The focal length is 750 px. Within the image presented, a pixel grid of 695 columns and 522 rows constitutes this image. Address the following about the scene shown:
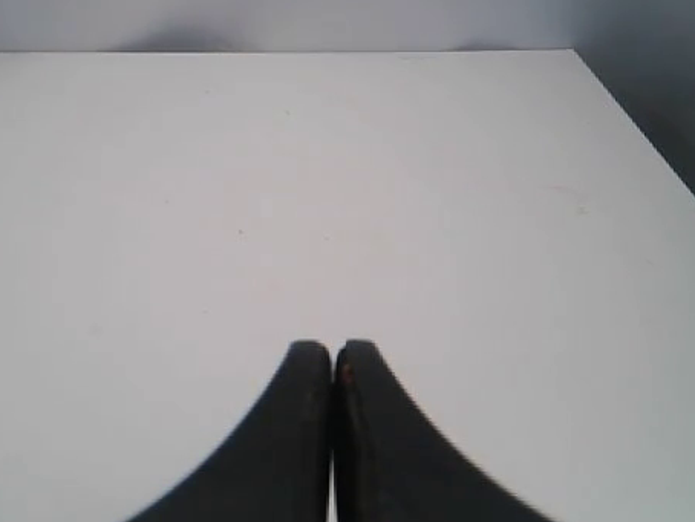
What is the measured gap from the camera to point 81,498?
309 mm

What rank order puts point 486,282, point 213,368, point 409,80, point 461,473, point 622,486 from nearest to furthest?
point 461,473
point 622,486
point 213,368
point 486,282
point 409,80

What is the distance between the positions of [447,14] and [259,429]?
2.236 feet

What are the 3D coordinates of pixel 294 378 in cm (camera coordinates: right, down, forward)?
(-0.7, 1.6, 10.2)

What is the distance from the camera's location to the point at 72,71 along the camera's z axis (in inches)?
25.97

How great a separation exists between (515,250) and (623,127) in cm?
21.1

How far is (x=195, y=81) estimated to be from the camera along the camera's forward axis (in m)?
0.650

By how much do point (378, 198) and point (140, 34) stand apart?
336mm

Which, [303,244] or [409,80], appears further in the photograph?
[409,80]

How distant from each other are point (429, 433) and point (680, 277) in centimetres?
40.1

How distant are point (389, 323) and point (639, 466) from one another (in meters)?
0.134

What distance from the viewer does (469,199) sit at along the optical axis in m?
0.506

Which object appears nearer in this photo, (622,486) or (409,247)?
(622,486)

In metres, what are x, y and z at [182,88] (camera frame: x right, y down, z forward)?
(-0.142, -0.149, 0.640)

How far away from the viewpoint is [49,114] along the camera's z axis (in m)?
0.588

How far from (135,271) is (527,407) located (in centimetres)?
22.5

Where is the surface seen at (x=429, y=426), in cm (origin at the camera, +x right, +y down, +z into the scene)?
(1.0, 2.0, 9.1)

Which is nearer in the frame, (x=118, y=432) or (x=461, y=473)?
(x=461, y=473)

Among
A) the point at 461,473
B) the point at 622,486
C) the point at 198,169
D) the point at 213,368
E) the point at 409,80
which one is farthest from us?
the point at 409,80

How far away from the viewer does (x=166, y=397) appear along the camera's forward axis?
35.4cm

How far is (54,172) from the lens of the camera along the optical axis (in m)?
0.516

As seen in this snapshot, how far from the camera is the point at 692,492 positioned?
1.067 feet

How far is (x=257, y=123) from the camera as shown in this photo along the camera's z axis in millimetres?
590
